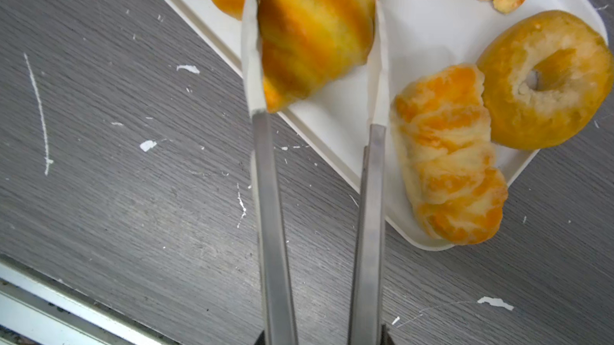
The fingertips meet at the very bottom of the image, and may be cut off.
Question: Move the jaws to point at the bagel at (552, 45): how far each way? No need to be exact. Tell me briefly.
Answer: It needs 159 millimeters to the right and 92 millimeters up.

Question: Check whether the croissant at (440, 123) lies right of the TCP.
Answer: yes

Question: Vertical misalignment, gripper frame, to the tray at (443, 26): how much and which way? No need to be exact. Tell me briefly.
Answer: It's 105 millimeters up.

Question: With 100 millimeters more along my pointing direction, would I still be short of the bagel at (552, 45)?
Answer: yes

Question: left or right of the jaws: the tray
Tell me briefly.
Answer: I'd say right.

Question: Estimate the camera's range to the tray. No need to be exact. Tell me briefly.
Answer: About 201 millimeters from the camera.

